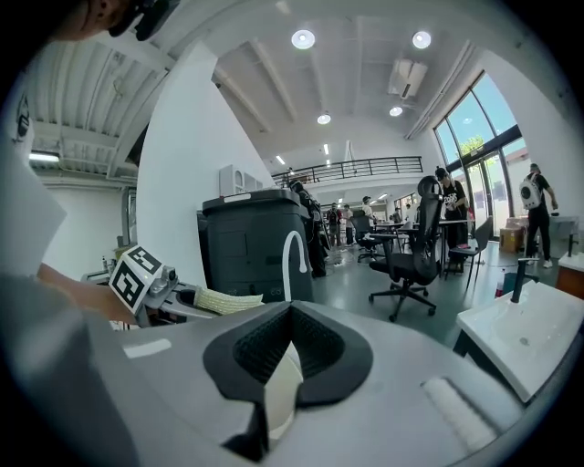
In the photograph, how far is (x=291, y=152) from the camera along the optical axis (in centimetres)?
559.8

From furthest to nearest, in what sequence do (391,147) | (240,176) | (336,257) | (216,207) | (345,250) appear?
(391,147) → (345,250) → (336,257) → (240,176) → (216,207)

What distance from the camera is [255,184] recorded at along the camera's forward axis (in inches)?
95.64

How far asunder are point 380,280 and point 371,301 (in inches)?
23.30

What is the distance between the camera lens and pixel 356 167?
5045mm

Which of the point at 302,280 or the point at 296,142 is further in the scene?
the point at 296,142

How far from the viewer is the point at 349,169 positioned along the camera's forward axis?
5.152m

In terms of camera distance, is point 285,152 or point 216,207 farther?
point 285,152

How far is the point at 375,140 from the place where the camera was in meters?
4.508

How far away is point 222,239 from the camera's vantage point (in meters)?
0.628

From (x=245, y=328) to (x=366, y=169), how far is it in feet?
20.831

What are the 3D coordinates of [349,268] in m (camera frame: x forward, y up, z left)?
(2.429, -0.642, -1.050)

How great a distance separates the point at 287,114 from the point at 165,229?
612.8 centimetres

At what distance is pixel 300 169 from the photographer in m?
5.735

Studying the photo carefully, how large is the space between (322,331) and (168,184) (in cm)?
72.0

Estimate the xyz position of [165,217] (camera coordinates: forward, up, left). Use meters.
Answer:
(0.445, 0.069, 0.522)

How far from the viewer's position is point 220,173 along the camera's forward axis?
178.2cm

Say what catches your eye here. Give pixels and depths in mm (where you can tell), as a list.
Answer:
- scrubber (228, 300): 202 mm
- cream strip (279, 384)
